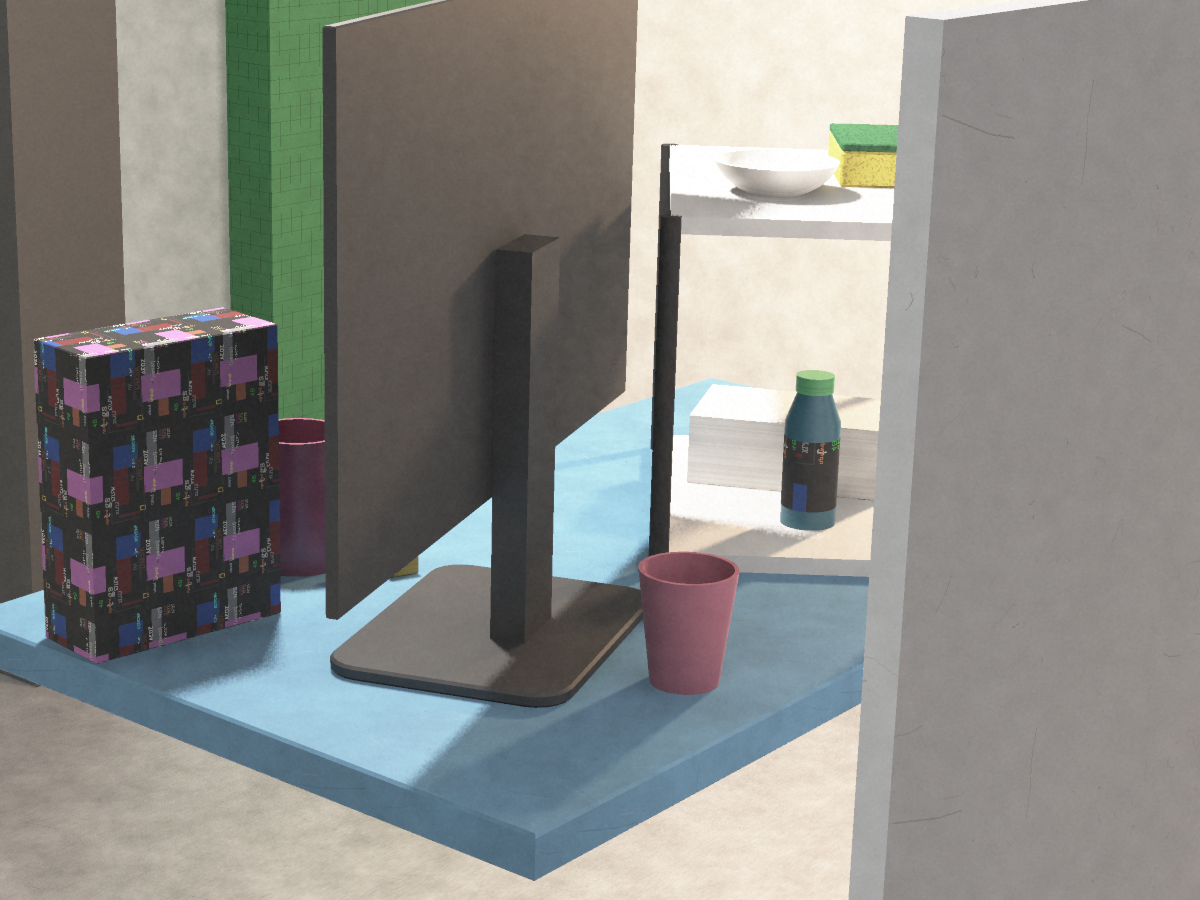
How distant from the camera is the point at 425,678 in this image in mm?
1528

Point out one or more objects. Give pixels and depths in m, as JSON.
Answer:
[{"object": "bottle", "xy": [811, 454], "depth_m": 1.812}, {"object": "box", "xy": [158, 480], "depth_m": 1.561}]

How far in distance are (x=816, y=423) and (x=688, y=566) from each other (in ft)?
0.916

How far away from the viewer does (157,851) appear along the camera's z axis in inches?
111.69

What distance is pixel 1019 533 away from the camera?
3.988ft

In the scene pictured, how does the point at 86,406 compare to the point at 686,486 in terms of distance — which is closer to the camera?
the point at 86,406

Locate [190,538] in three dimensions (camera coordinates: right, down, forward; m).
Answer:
(-0.278, 0.060, 1.590)

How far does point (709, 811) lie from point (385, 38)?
1.829 meters

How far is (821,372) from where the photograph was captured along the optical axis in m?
1.823

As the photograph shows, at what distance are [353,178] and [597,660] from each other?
42.2cm

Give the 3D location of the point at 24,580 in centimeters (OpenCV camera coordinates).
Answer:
(-80.4, 18.2, 327.5)

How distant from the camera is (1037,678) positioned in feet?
4.162

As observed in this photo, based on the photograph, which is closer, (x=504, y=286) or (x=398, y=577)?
(x=504, y=286)

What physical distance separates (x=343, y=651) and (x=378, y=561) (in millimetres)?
191

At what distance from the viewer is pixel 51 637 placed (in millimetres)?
1597

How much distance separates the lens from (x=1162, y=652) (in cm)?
140.1

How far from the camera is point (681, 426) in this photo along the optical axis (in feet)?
7.055

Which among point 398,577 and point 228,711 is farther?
point 398,577
